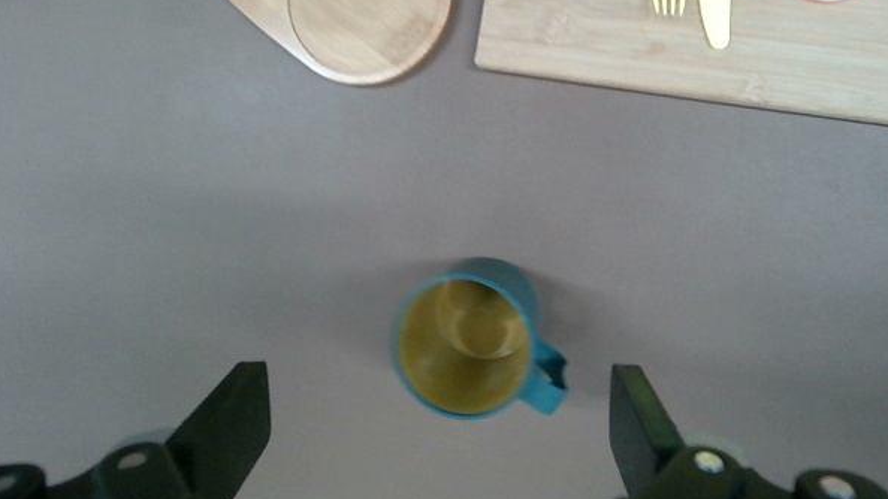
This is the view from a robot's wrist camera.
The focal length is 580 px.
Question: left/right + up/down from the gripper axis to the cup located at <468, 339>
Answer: 5mm to the right / 69mm down

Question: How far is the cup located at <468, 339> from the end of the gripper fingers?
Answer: ~239mm

